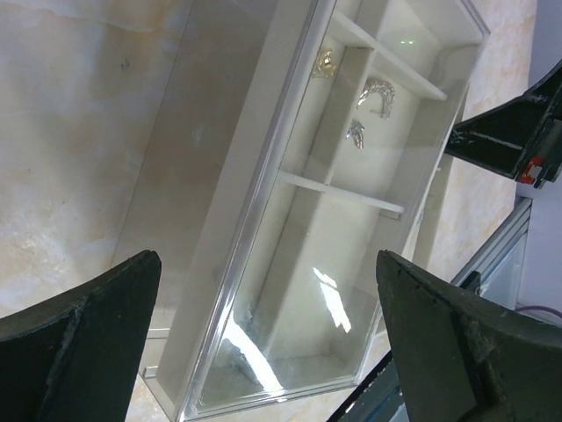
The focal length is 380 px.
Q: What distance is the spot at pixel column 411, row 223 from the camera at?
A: ~24.5cm
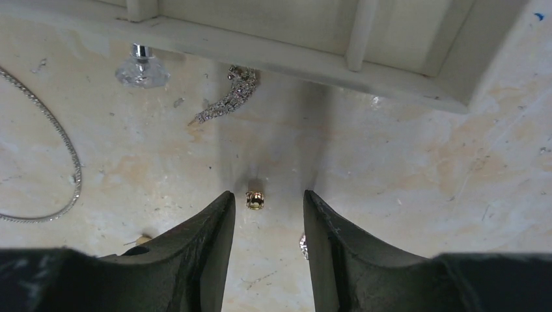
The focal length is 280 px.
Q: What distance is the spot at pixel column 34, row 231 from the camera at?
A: ~18.7cm
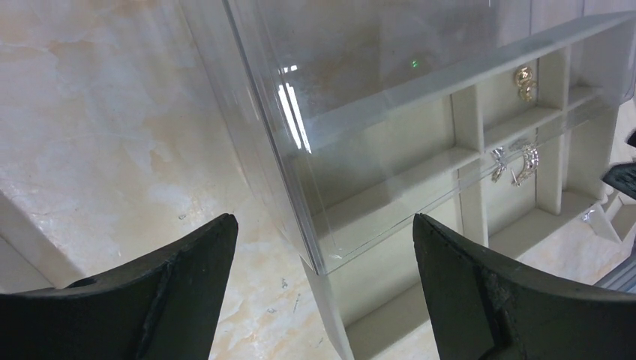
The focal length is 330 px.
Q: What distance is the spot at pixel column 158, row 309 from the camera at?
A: ~8.0cm
